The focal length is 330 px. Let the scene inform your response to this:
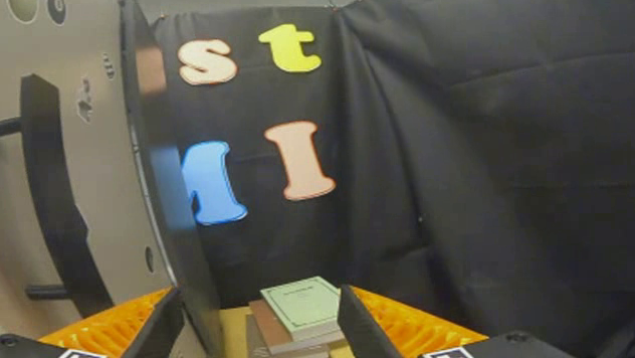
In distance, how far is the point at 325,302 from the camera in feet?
2.215

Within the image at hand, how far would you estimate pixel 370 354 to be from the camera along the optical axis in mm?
109

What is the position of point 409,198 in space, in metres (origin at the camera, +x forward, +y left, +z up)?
(0.968, -0.279, -0.060)

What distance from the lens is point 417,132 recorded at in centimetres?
88.5

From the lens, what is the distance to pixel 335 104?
1.023m

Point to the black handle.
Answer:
(51, 193)

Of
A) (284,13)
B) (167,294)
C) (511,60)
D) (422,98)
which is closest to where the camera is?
(167,294)

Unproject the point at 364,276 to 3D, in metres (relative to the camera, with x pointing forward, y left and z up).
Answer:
(1.016, -0.160, -0.344)

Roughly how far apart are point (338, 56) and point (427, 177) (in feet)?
1.764

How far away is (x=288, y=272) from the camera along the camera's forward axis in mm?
978

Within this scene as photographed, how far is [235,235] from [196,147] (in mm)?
313

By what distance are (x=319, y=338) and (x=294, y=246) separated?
418 mm

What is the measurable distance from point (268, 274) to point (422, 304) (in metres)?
0.503

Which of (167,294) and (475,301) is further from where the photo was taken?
(475,301)

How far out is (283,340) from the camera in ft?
1.881

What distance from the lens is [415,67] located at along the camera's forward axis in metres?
0.853

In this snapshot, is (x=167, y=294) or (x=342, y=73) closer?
(x=167, y=294)

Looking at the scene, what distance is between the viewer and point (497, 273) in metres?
0.722
